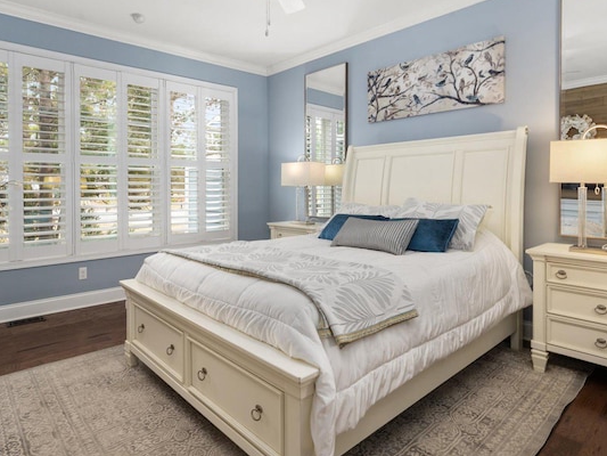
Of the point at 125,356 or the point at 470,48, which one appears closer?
the point at 125,356

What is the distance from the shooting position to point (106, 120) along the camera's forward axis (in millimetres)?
3912

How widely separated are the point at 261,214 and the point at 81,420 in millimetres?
3606

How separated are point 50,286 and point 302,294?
10.3ft

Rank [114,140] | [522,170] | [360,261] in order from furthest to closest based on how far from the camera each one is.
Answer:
[114,140]
[522,170]
[360,261]

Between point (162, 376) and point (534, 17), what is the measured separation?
353 centimetres

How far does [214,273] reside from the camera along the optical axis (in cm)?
209

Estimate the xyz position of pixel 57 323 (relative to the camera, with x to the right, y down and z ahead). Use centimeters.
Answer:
(-216, 84, 345)

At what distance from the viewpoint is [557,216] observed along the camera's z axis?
300 centimetres

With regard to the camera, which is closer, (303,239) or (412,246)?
(412,246)

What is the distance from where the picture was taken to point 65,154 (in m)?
3.66

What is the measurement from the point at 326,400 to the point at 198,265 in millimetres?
1161

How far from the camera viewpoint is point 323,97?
460cm

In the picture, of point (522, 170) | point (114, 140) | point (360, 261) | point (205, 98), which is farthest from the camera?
point (205, 98)

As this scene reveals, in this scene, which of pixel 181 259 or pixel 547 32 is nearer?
pixel 181 259

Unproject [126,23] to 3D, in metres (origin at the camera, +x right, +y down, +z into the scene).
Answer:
(-1.69, -1.95, 3.79)

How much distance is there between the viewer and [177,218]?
4.48 metres

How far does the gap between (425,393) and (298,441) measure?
896mm

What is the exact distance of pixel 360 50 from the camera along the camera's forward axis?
421 centimetres

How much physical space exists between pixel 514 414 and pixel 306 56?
4.08 metres

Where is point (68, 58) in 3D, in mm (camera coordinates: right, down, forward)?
(-2188, -1575, 3668)

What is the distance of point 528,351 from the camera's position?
297 cm

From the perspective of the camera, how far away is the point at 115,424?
196 centimetres
